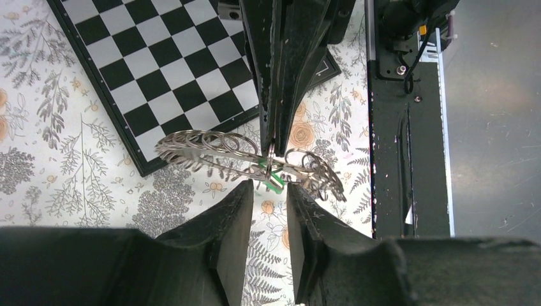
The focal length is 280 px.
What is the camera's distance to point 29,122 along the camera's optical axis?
1.182 feet

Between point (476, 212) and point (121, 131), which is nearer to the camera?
point (121, 131)

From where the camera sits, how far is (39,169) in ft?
1.161

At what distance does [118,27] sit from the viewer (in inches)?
14.72

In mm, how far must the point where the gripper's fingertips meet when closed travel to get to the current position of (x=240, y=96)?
258

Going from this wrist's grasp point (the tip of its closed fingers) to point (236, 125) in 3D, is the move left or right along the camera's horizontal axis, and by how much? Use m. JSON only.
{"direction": "left", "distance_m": 0.047}

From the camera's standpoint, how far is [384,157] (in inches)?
16.48

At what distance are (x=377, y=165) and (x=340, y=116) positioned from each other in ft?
0.302

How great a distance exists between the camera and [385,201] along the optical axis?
409mm

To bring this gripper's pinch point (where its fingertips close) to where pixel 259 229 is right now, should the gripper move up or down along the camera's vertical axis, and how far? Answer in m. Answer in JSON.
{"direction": "down", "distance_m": 0.083}

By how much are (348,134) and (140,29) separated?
33.4 cm

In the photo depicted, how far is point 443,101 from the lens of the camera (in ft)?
1.460

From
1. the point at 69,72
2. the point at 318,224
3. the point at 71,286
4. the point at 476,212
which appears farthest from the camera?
the point at 476,212

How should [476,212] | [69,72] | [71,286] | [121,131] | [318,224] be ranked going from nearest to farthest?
[71,286] < [318,224] < [121,131] < [69,72] < [476,212]

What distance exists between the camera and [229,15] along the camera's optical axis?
173 mm

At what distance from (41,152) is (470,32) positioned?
693mm

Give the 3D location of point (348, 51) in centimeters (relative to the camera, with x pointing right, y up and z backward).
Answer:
(12.3, 16.8, -43.9)

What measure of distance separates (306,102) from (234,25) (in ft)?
0.502

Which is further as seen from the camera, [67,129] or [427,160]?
[427,160]

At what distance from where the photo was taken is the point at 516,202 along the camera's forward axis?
0.437 meters

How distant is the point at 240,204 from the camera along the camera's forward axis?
11.1 cm

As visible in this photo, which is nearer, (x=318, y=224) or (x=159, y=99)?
(x=318, y=224)

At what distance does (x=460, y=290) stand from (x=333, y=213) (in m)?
0.380

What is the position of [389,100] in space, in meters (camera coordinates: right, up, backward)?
(0.187, 0.088, -0.433)

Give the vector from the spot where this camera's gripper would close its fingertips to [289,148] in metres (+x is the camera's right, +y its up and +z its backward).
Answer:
(0.029, 0.030, -0.253)

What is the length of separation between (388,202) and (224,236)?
384 millimetres

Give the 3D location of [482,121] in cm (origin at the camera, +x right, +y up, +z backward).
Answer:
(35.0, 5.7, -45.0)
